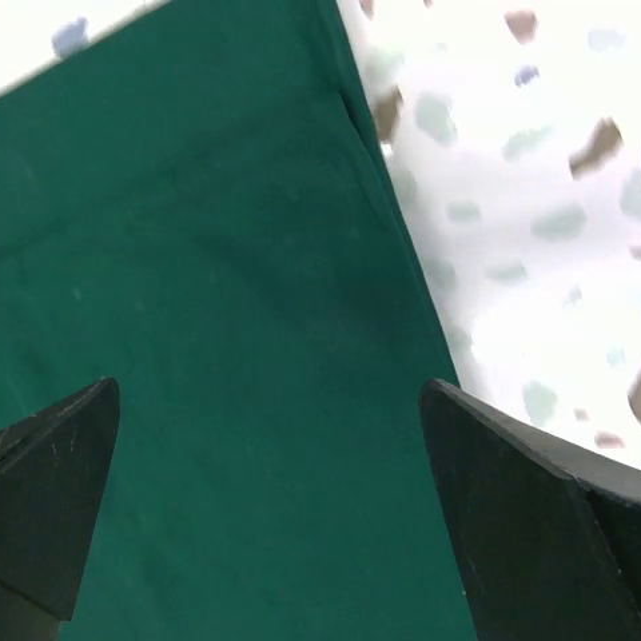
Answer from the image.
the cloth at pixel (x=170, y=219) L/R of the gripper: left
fingertip advance needed to reach the cloth at pixel (x=170, y=219) (cm): 10
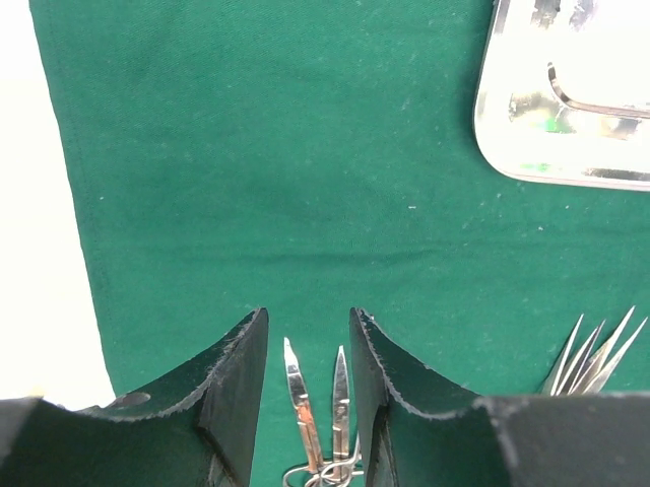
the scissors at pixel (x=335, y=472) L/R of the gripper: right
